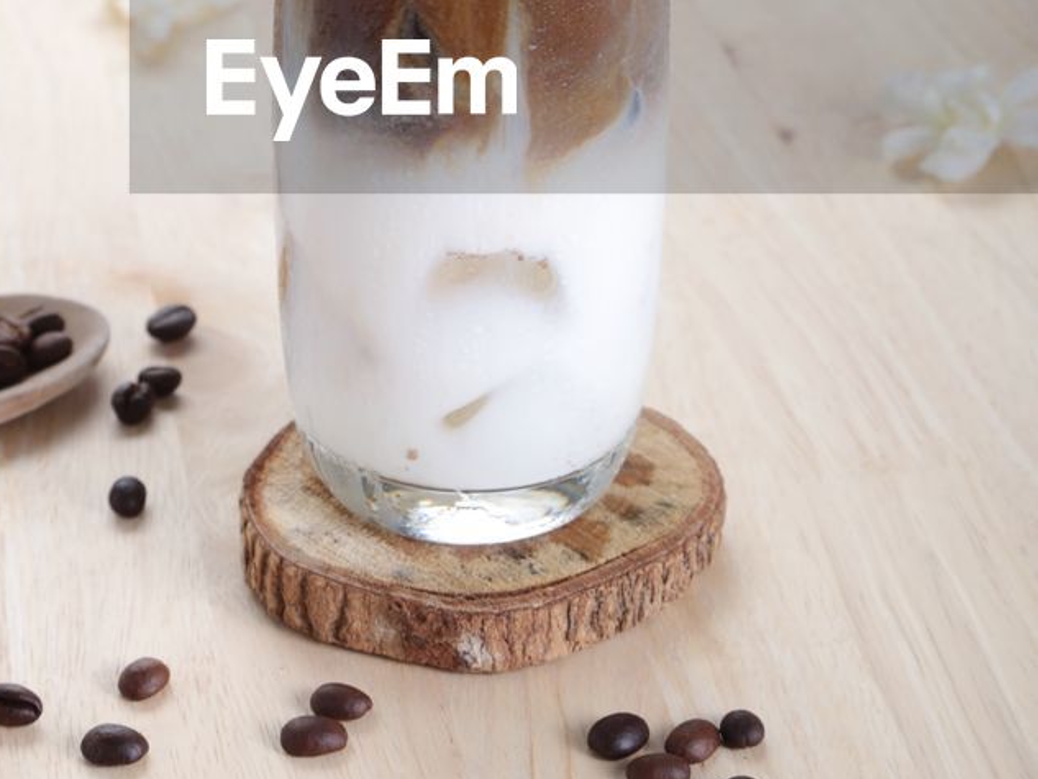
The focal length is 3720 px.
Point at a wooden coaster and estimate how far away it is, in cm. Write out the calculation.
Location: (491, 578)
Edges: (246, 578), (717, 540)
Span in pixels = sqrt((717 - 246)^2 + (578 - 540)^2) = 473 px
Physical span: about 8.7 cm
Depth = focal length * physical span / span in pixels = 3720 * 8.7 / 473 = 68.4 cm
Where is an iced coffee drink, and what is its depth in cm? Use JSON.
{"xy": [471, 187], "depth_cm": 65.6}
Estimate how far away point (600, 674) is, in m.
0.67
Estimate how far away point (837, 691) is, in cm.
66.8
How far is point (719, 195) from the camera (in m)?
0.83
